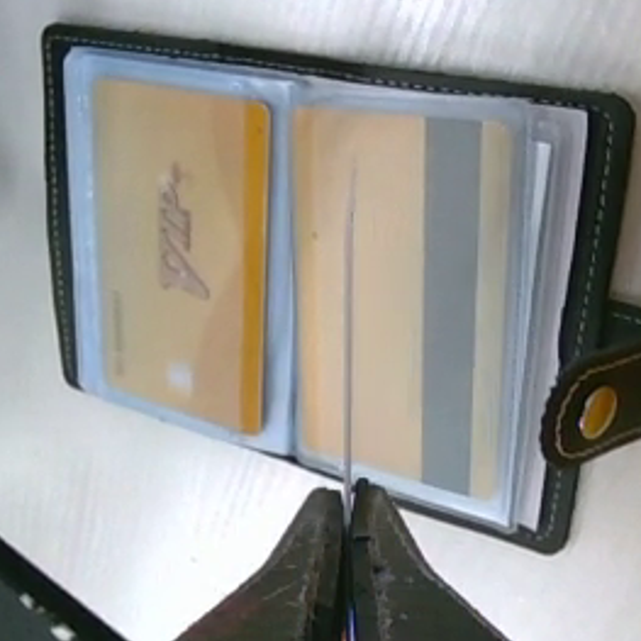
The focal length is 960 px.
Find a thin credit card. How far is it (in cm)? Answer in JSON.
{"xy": [184, 154], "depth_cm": 23.1}
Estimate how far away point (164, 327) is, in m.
0.25
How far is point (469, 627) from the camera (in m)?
0.09
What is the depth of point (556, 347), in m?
0.20
